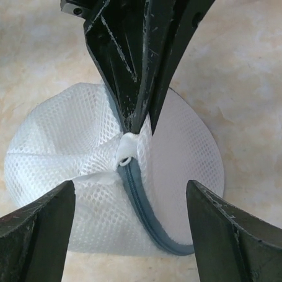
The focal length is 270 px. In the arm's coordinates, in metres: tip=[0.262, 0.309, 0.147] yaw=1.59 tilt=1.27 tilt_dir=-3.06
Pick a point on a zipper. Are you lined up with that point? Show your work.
Zipper: pixel (140, 207)
Spot straight below the gripper: (132, 189)
Offset right in the image ≈ 0.004 m
Offset up in the image ≈ -0.010 m
Image right, in the arm's axes = (cos(yaw), sin(yaw)) = (cos(1.59), sin(1.59)) = (-0.019, 1.000)
Image up, in the arm's axes = (-sin(yaw), cos(yaw)) = (-1.000, -0.019)
Move = offset right · image right + offset up · image up = 0.004 · (-0.019, 1.000) + (-0.010) · (-1.000, -0.019) = (0.010, 0.004) m
Target = tip + move = (0.262, 0.309) + (0.010, 0.004) = (0.272, 0.313) m
Distance to move = √(0.010² + 0.004²) = 0.011 m
Lined up (within 0.02 m)? 0.011 < 0.02, so yes
